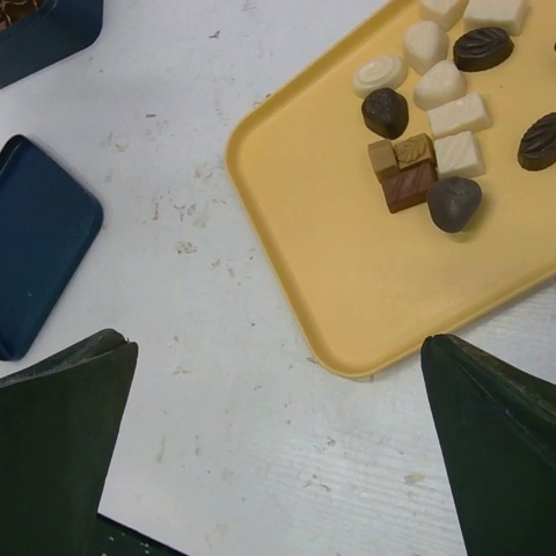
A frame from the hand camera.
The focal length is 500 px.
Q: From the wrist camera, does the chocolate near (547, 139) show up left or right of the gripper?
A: right
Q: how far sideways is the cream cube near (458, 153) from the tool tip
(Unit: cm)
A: 10.8 cm to the right
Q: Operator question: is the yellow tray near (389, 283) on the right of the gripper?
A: yes
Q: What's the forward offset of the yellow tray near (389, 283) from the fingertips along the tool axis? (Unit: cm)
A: ~12.6 cm
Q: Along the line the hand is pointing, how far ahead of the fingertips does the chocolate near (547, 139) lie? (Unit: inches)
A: ~6.3 in
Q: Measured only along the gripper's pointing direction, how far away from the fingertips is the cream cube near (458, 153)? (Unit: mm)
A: ~172 mm
